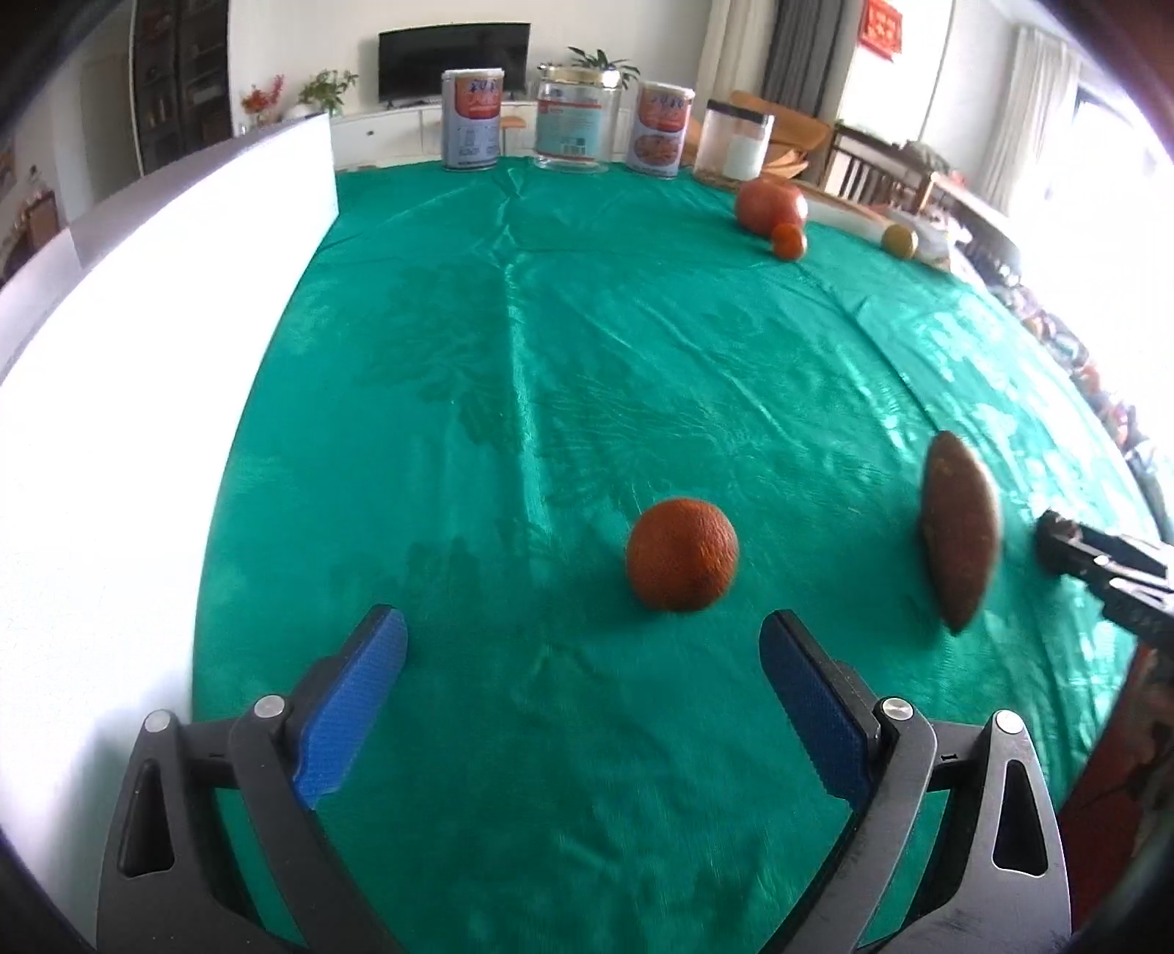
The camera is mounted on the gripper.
Between the red round fruit at (x=764, y=203) and the orange fruit at (x=682, y=544), the tinier object in reality is the orange fruit.
Considering only the image's vertical axis, the way the orange fruit at (x=682, y=544) lies from the small orange at (x=789, y=240) is down.
the way the small orange at (x=789, y=240) has to move sideways to be horizontally centred in the shot: left.
Judged by distance to the camera, the small orange at (x=789, y=240) versus the orange fruit at (x=682, y=544) is farther.
toward the orange fruit at (x=682, y=544), the camera-relative depth direction for the red round fruit at (x=764, y=203): closer
